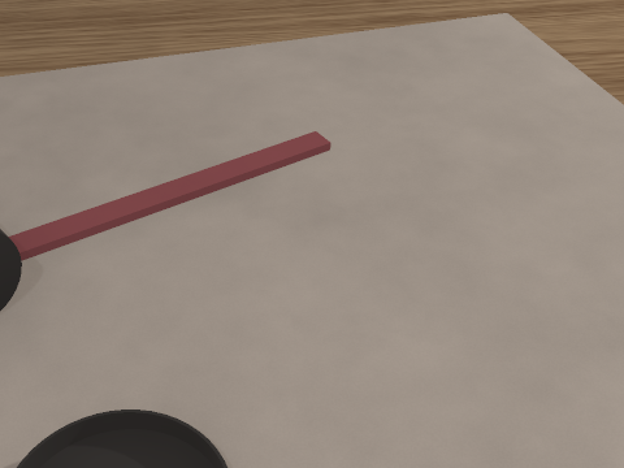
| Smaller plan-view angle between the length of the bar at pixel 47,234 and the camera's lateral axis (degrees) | 35 |
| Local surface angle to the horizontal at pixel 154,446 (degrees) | 0 |
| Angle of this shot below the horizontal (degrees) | 39 |
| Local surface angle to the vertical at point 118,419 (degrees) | 2 |
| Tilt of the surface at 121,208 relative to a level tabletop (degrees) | 1 |
